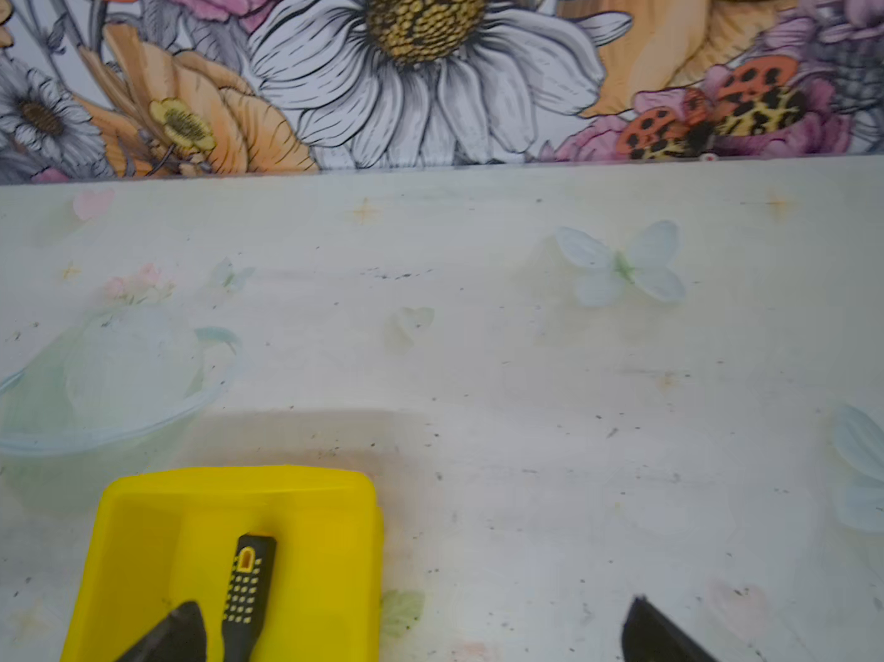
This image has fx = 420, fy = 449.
the black handle at (246, 603) distance from lens ... 278 mm
the black handle at (246, 603) left-right relation to gripper ... left
end effector lateral offset to the yellow bin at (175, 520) ... left by 175 mm
